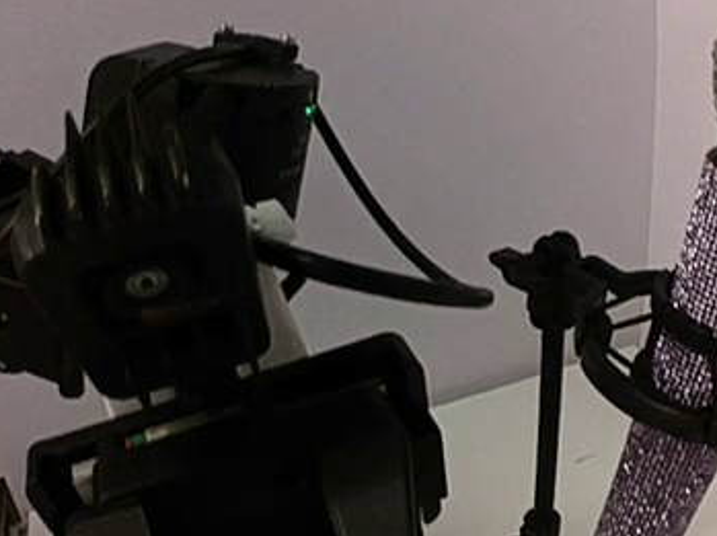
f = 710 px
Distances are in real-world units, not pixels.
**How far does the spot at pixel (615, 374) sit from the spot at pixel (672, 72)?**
around 60.1 cm

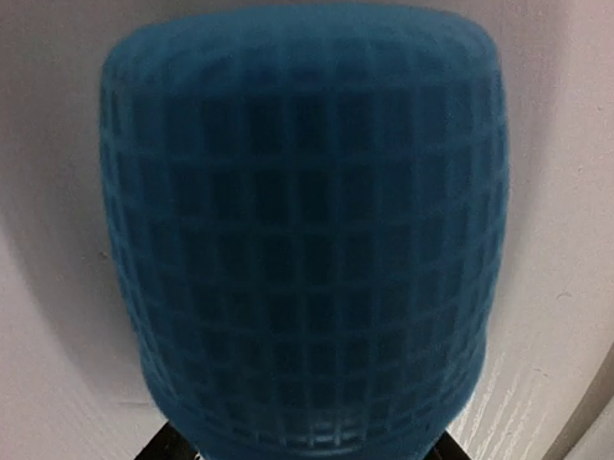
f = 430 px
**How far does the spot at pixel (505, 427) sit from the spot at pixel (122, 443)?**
around 12.4 cm

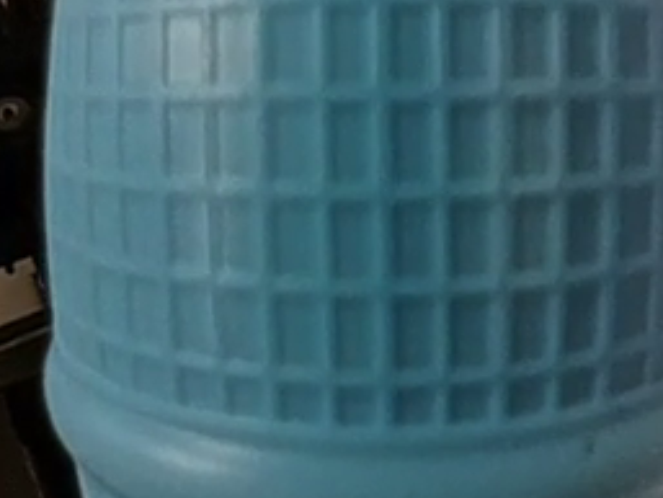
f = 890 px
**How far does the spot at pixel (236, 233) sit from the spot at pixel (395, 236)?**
around 0.8 cm

